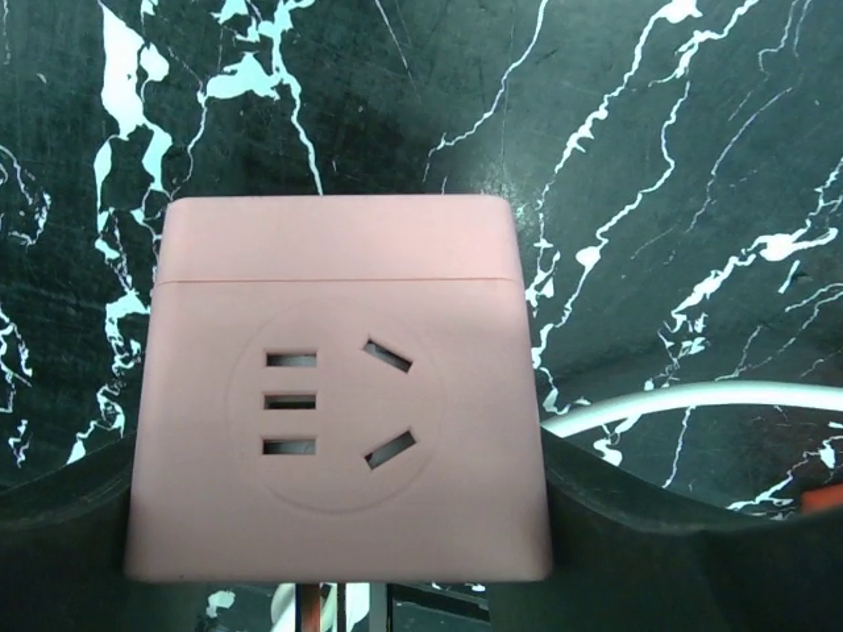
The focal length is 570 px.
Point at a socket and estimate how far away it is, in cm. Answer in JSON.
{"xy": [337, 447], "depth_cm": 8.0}
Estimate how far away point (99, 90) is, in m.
0.152
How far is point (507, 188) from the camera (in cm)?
16.4
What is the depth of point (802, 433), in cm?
21.1
